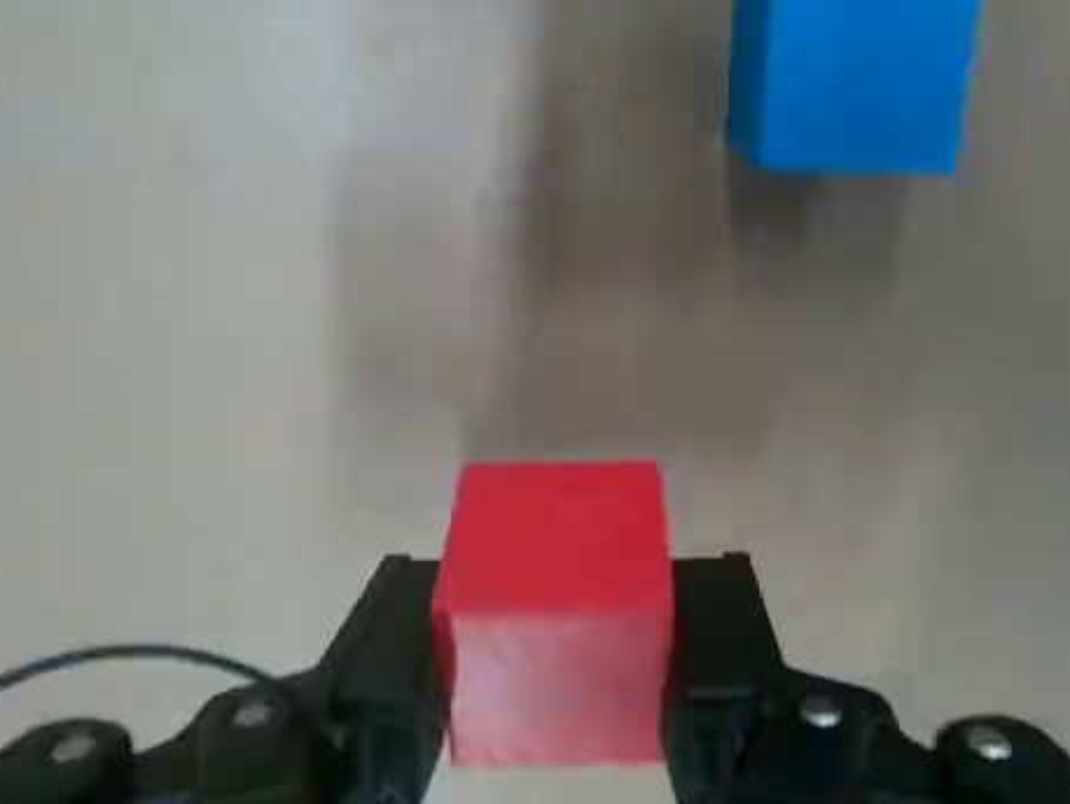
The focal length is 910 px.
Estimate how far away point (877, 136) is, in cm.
15.4
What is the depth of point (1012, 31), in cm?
18.5
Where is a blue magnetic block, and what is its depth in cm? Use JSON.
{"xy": [849, 75], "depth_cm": 15.1}
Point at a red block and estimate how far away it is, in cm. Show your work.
Position in the image: (554, 578)
Endpoints: (552, 463), (552, 763)
Apparent span = 763 - 463 = 300 px
True span ≈ 4.4 cm
Depth = focal length · true span / apparent span = 910 · 4.4 / 300 = 13.3 cm
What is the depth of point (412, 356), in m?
0.202
